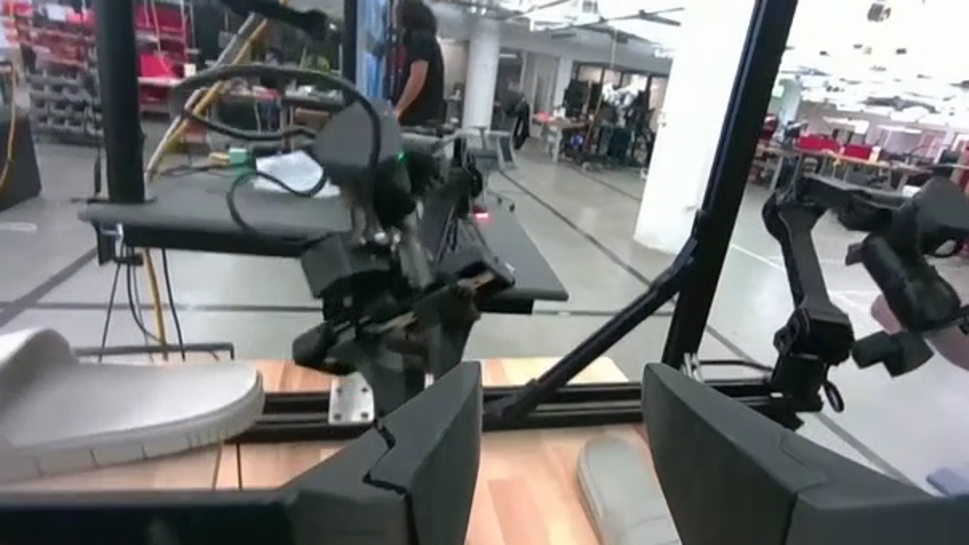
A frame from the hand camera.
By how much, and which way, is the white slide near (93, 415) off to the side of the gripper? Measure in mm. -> 284 mm left
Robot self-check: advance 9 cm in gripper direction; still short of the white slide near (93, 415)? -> yes
